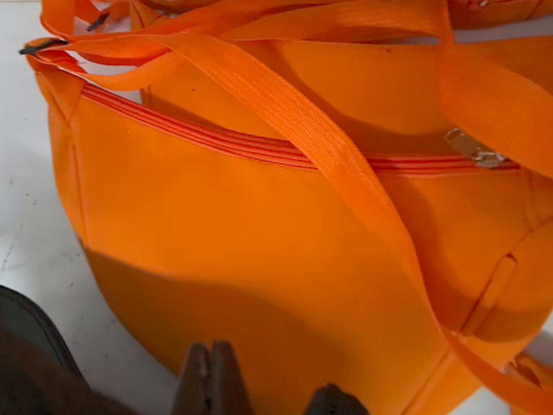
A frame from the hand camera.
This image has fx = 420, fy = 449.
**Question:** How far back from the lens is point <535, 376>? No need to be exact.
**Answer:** 240 millimeters

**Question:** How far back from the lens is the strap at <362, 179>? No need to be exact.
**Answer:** 221 millimeters

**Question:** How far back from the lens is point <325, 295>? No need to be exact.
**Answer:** 236 millimeters

